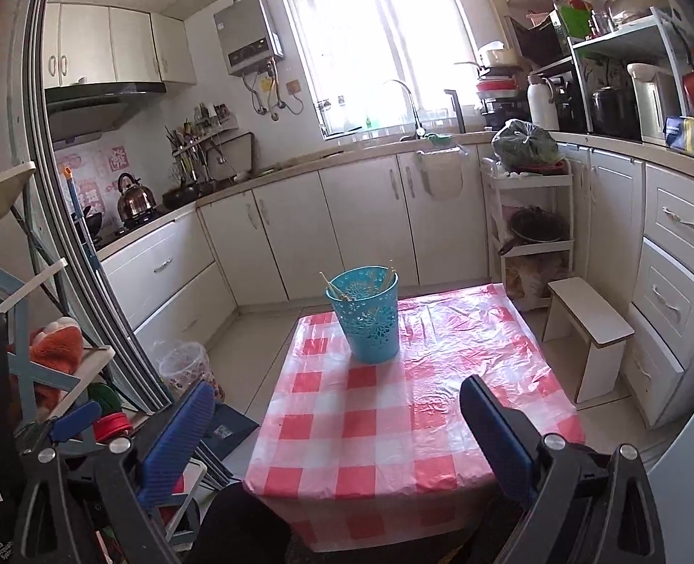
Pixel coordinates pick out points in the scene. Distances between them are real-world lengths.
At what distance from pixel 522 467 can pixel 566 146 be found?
133.2 cm

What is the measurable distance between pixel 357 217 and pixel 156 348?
1085mm

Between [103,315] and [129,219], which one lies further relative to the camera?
[129,219]

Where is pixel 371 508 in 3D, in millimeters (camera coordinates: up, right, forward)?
(-312, 37, 333)

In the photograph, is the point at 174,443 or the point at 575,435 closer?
the point at 174,443

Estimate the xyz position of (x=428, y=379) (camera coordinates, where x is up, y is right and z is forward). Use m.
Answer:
(-0.173, 0.148, 0.511)

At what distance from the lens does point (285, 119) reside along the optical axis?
1745 millimetres

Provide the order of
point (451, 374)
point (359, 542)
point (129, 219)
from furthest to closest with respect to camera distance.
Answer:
point (129, 219) → point (451, 374) → point (359, 542)

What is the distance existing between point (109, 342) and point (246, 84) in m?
1.837

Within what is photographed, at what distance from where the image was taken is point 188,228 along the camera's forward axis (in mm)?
1474

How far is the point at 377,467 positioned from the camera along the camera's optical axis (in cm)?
36.8

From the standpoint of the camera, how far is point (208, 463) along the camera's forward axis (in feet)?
2.417

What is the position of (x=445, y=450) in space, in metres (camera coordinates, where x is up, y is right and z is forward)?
(-0.237, 0.141, 0.365)

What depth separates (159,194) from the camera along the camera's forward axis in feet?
6.008

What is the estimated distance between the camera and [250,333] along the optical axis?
5.378ft

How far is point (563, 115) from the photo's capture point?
985mm

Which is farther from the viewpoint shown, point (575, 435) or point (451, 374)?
point (451, 374)

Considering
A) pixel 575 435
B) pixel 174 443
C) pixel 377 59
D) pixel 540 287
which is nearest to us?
pixel 174 443

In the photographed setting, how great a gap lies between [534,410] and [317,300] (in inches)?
55.56

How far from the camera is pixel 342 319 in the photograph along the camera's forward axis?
55.1cm

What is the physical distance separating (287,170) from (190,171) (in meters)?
0.942

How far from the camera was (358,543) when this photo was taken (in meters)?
0.348

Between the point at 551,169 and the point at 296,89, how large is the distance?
154.1 centimetres
